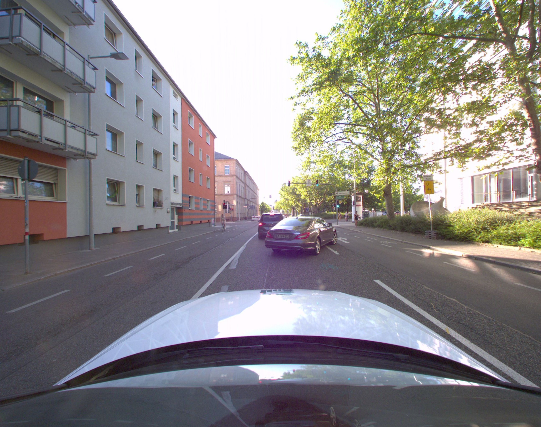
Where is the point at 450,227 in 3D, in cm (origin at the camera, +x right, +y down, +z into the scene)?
(877, 73, 1006)

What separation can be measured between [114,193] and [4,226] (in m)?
5.17

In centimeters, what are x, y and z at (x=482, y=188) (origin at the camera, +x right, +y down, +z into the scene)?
(2321, -263, 2253)

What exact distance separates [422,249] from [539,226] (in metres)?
3.48

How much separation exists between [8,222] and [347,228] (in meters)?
20.6

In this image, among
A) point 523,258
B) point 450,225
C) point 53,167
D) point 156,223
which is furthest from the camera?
point 156,223

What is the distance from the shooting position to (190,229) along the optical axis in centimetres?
2025

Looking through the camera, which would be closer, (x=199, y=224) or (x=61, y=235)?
(x=61, y=235)

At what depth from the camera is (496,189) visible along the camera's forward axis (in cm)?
2109

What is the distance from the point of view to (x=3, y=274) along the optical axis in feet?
18.0

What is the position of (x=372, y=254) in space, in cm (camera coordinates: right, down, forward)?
(366, 154, 758)

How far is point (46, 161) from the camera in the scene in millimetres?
7495

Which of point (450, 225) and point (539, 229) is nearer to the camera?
point (539, 229)

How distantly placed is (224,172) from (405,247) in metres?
40.8

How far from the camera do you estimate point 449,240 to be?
32.7 feet

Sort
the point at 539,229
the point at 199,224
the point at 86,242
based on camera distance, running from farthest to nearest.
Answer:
the point at 199,224 → the point at 86,242 → the point at 539,229

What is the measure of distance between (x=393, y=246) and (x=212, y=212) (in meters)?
21.9

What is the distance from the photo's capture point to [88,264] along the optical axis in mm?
6726

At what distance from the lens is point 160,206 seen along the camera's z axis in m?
14.7

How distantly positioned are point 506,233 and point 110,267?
559 inches

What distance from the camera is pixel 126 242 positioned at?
11.5 m

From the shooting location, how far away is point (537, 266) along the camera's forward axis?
540 cm

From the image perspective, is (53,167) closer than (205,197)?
Yes
